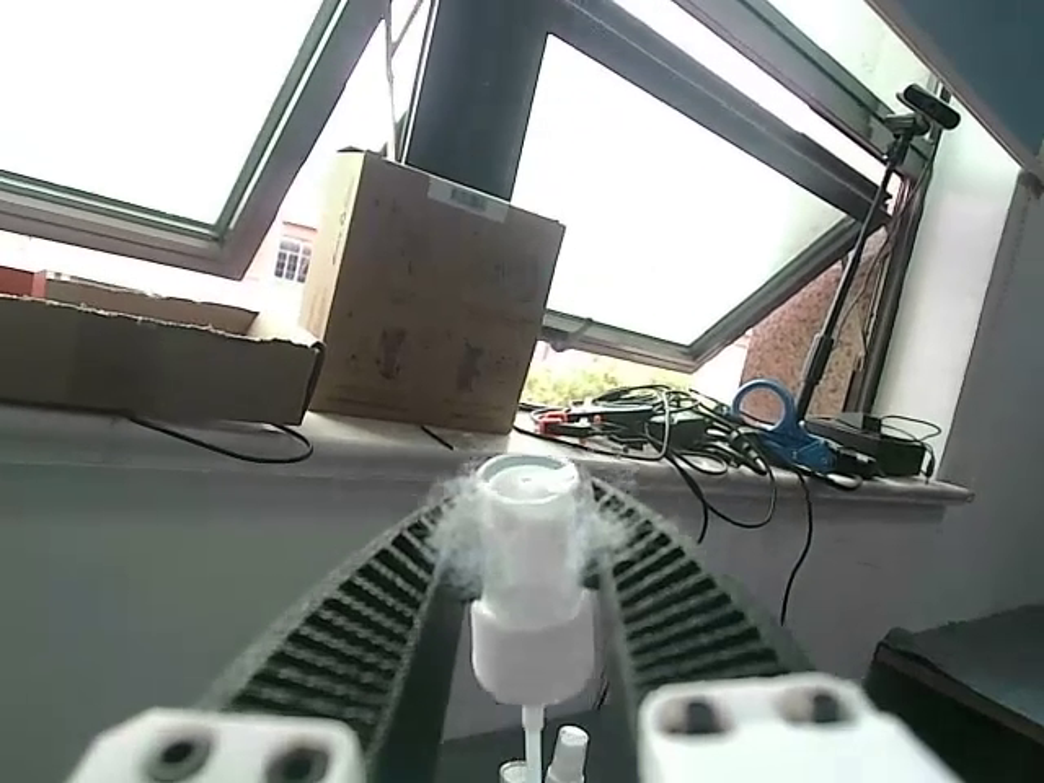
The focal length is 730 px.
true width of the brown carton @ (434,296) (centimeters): 19.7
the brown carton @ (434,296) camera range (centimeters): 58.0
